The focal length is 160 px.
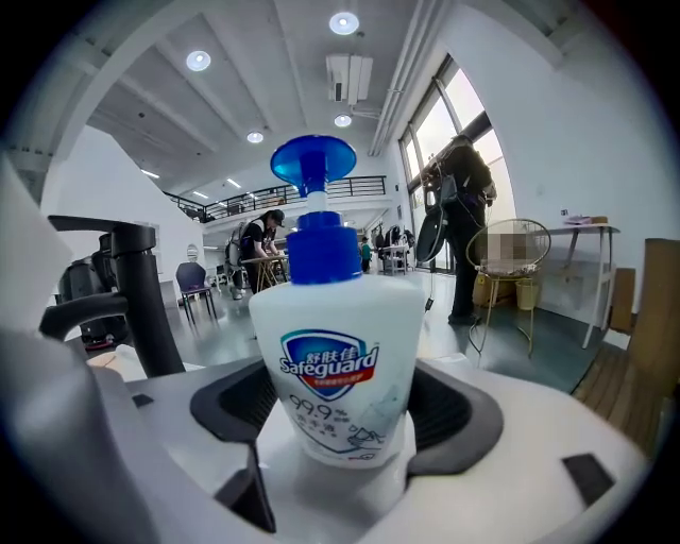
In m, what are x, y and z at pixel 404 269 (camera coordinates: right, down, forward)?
(1.665, -0.264, 3.983)

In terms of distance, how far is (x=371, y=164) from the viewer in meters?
5.311

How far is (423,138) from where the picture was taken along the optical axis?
3.004 metres

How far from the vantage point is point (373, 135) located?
14.837 feet

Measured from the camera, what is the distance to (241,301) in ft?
9.025

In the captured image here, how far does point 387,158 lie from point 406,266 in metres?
3.994

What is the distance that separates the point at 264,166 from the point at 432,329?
7.754m

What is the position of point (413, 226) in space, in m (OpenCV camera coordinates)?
(2.228, -1.588, 4.465)

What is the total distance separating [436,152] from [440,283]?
9.683ft

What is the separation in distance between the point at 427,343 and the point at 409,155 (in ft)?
17.428

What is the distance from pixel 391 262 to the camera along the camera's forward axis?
408.5 cm

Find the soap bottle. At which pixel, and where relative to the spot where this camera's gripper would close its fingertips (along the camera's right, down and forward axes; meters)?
[338,361], offset (0.006, -0.023, -0.051)

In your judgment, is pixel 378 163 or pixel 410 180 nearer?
pixel 410 180

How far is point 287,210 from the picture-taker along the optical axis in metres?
5.466

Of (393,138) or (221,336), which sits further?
(393,138)

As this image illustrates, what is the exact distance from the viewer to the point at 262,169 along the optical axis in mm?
5608

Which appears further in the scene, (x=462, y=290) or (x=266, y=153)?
(x=266, y=153)

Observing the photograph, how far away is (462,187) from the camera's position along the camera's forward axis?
0.855 m
